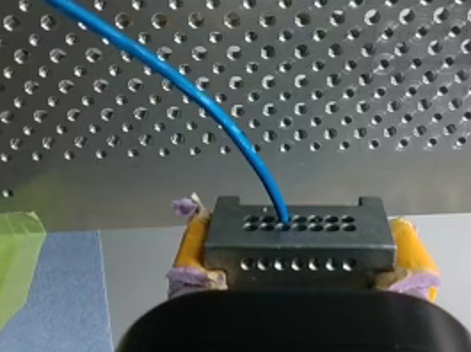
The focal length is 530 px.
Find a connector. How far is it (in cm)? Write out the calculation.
Pixel: (295, 233)
Endpoints: (203, 242), (393, 242)
Span in the image = 393 - 203 = 190 px
Physical span ≈ 4.4 cm
Depth = focal length · physical span / span in the image = 530 · 4.4 / 190 = 12.3 cm
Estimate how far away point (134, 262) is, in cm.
57.4
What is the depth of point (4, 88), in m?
0.322
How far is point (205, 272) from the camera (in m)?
0.122
